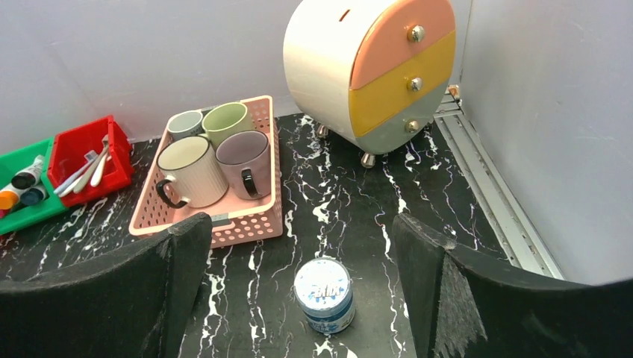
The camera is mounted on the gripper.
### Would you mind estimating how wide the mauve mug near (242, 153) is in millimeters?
Roughly 77 millimetres

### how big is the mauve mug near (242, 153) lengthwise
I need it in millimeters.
Roughly 114 millimetres

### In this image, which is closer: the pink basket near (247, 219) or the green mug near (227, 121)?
The pink basket

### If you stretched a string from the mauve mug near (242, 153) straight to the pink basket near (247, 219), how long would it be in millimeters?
Roughly 127 millimetres

